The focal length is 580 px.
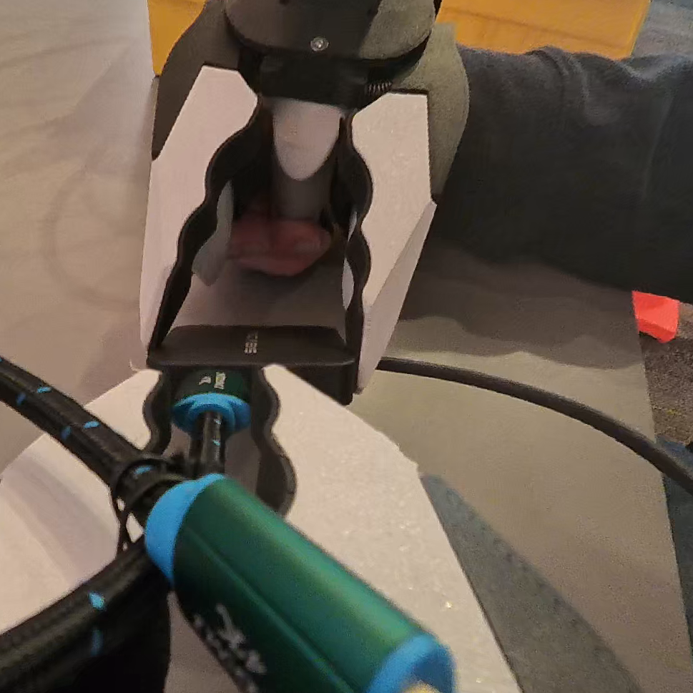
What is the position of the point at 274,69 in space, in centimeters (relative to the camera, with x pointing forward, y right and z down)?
(21.4, -3.0, -9.3)

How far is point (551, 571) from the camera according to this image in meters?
0.234

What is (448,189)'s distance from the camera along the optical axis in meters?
0.331

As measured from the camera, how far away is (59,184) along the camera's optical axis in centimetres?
31.1

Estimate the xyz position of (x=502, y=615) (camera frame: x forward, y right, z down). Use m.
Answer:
(0.074, 0.018, 0.034)

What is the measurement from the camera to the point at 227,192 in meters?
0.225

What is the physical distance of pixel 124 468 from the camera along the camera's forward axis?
0.270 feet

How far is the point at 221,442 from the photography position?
0.123 m

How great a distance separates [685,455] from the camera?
381 millimetres

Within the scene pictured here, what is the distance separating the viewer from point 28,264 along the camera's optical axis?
10.41 inches

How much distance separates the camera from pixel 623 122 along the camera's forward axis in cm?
32.4
